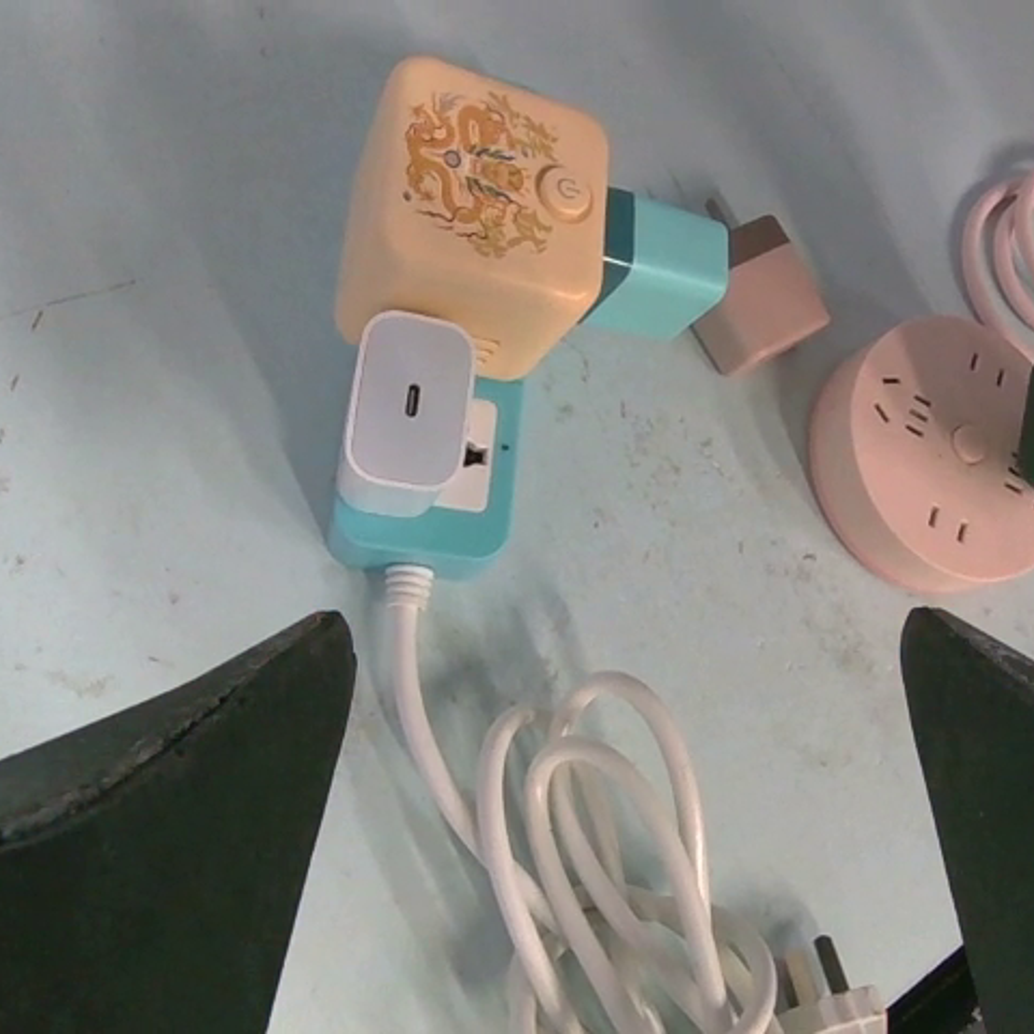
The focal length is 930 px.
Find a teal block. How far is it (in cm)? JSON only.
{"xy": [664, 242], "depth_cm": 25.9}
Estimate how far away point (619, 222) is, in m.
0.253
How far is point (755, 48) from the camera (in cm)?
37.8
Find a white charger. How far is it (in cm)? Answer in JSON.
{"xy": [416, 350], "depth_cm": 22.0}
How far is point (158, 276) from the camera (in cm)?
27.4
